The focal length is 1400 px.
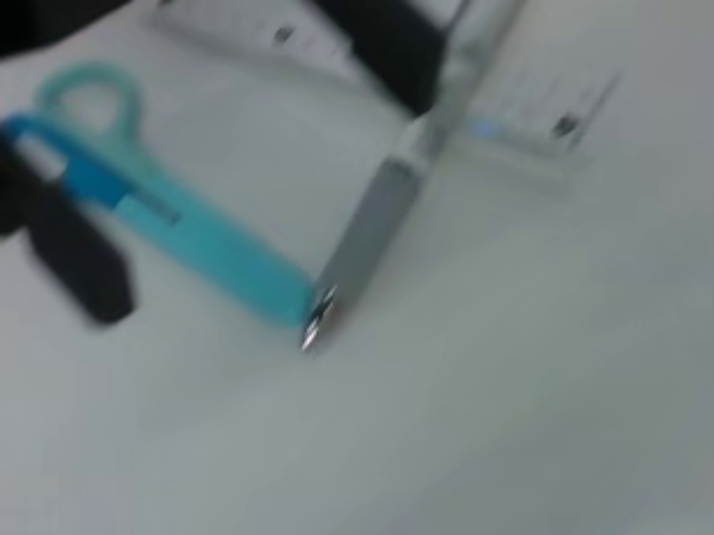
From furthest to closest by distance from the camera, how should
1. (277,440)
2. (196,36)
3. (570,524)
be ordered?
(196,36) > (277,440) > (570,524)

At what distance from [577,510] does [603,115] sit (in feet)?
0.354

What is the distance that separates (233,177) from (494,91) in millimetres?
77

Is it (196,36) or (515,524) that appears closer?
(515,524)

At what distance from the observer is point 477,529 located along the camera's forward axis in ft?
1.064

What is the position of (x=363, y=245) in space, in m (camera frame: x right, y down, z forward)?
(0.002, -0.006, 0.361)

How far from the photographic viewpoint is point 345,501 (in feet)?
1.114

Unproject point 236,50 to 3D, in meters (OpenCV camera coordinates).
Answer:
(-0.035, -0.063, 0.420)

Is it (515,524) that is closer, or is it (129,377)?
(515,524)

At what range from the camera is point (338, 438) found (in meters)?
0.348

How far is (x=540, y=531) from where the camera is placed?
0.319 m

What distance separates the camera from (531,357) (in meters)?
0.341

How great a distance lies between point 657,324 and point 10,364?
178 mm

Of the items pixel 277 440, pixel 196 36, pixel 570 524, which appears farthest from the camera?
pixel 196 36

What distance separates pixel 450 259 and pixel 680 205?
59mm

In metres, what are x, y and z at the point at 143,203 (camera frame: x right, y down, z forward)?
(-0.059, -0.018, 0.397)

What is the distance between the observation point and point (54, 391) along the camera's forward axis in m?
0.385

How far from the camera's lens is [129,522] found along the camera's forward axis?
1.173 feet

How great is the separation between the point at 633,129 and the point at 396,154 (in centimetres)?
6.1

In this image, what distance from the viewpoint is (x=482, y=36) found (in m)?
0.380

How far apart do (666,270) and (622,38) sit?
72 mm

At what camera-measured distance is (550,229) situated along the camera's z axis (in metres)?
0.356

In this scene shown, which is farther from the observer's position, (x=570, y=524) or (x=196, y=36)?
(x=196, y=36)
